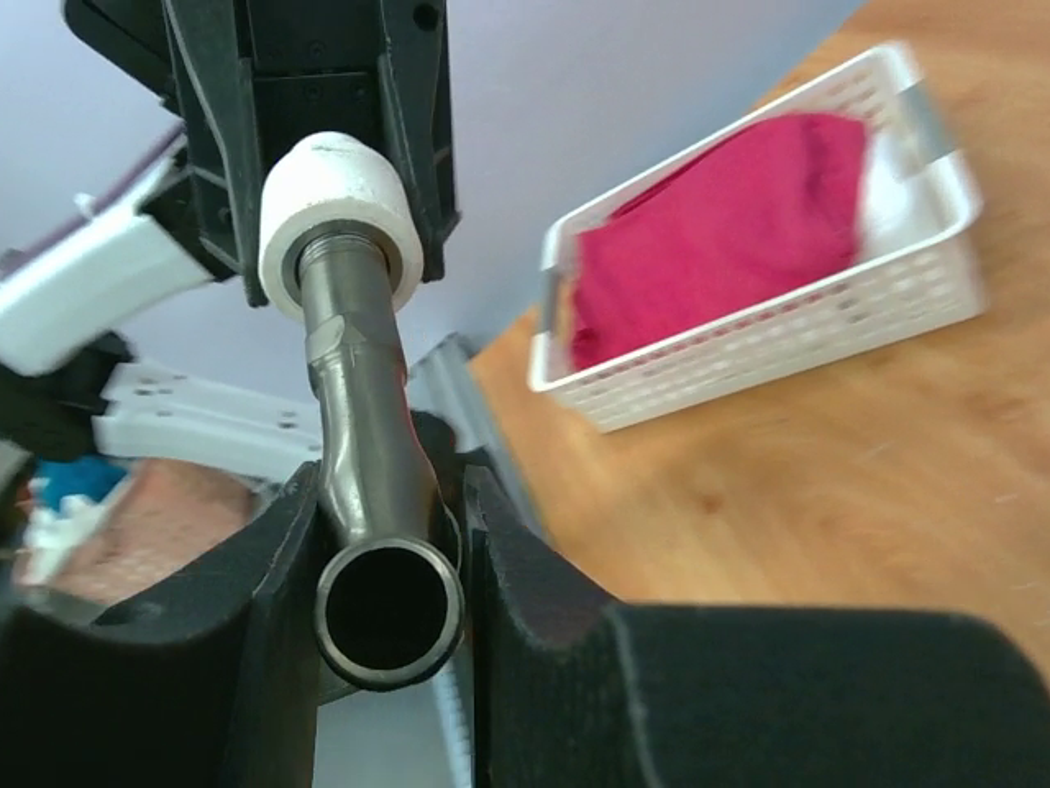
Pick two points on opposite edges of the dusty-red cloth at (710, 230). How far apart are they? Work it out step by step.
Actual size: about 22.0 cm
Edges: (576, 283), (862, 172)
Apparent size = sqrt((862 - 576)^2 + (283 - 172)^2) = 307 px
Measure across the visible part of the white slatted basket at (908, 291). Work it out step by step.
Actual size: about 29.9 cm
Edges: (541, 309), (967, 167)
Apparent size = sqrt((967 - 541)^2 + (309 - 167)^2) = 449 px
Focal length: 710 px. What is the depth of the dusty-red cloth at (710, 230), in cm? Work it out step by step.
Depth = focal length * actual size / apparent size = 710 * 22.0 / 307 = 50.9 cm
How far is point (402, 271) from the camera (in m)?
0.163
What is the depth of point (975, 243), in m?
0.451
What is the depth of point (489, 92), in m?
0.692
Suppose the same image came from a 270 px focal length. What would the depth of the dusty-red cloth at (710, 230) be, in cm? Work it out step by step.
Depth = focal length * actual size / apparent size = 270 * 22.0 / 307 = 19.3 cm
